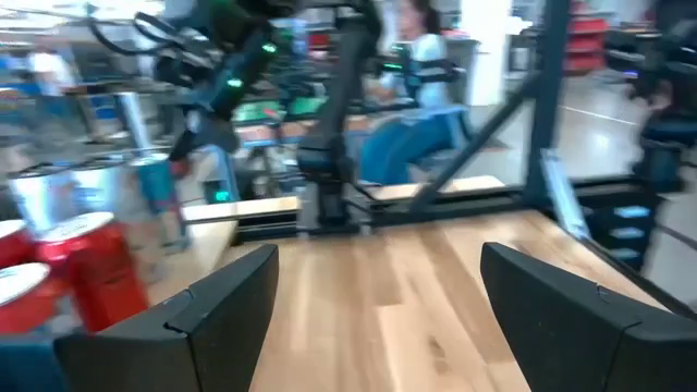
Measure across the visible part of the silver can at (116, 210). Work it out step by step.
True span ≈ 15.9 cm
Edges: (92, 159), (151, 281)
Apparent span = √((151 - 92)² + (281 - 159)²) = 136 px
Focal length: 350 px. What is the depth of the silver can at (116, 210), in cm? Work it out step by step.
Depth = focal length · true span / apparent span = 350 · 15.9 / 136 = 40.9 cm
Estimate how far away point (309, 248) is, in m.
0.575
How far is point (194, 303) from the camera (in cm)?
6.7
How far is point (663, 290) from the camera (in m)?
0.420
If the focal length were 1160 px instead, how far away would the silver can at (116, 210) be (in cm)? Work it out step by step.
Depth = focal length · true span / apparent span = 1160 · 15.9 / 136 = 135.6 cm
